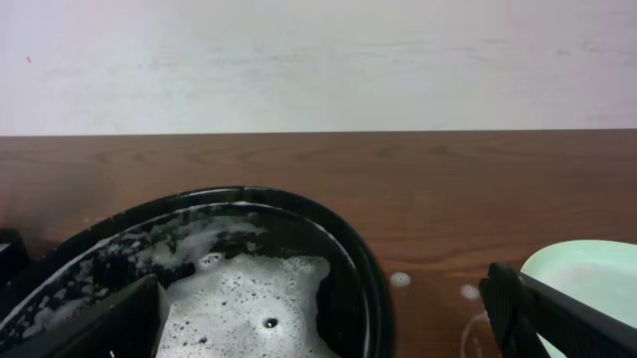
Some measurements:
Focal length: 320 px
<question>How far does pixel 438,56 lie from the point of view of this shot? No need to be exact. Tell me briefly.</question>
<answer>The camera is separated from pixel 438,56 by 0.54 m.</answer>
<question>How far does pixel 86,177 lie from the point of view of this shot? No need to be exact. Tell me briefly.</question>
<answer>The camera is separated from pixel 86,177 by 0.53 m.</answer>
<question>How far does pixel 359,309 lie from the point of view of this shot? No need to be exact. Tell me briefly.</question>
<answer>The camera is separated from pixel 359,309 by 0.28 m.</answer>
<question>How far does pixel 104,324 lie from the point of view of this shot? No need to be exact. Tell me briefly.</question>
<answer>The camera is separated from pixel 104,324 by 0.07 m.</answer>
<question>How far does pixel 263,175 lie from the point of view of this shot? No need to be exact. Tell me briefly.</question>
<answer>The camera is separated from pixel 263,175 by 0.49 m.</answer>
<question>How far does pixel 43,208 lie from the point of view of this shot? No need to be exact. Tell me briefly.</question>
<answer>The camera is separated from pixel 43,208 by 0.45 m.</answer>
